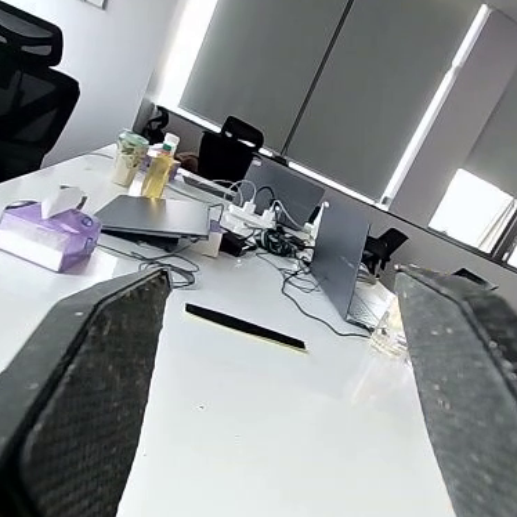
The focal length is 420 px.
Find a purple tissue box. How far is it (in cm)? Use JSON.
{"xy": [55, 243], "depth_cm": 58.0}
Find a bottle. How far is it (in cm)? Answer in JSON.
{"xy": [161, 167], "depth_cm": 117.0}
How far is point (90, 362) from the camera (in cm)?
6.6
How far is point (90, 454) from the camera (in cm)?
6.5
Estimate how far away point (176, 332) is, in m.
0.583
